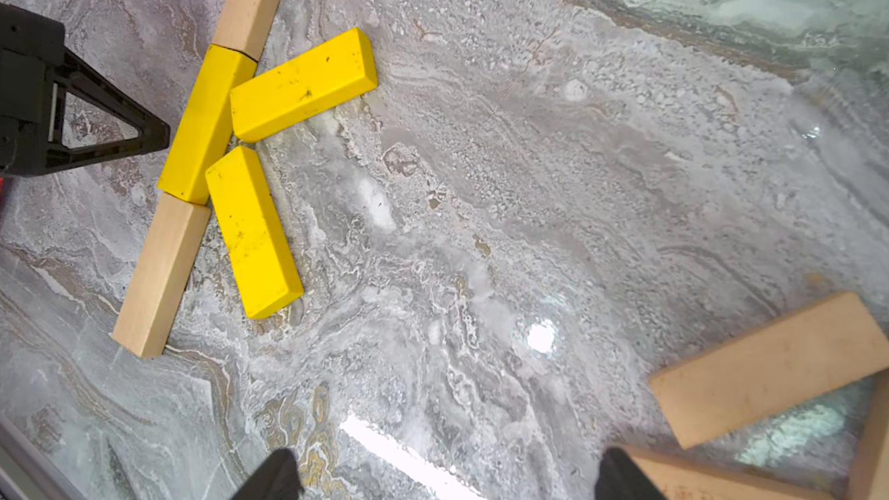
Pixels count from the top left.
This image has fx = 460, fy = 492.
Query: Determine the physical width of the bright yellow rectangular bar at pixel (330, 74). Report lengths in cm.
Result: Best guess: 3.3 centimetres.
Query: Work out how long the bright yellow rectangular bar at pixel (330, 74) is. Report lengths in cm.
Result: Roughly 9.3 centimetres at its longest.
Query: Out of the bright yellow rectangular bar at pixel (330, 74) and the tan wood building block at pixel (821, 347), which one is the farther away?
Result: It would be the bright yellow rectangular bar.
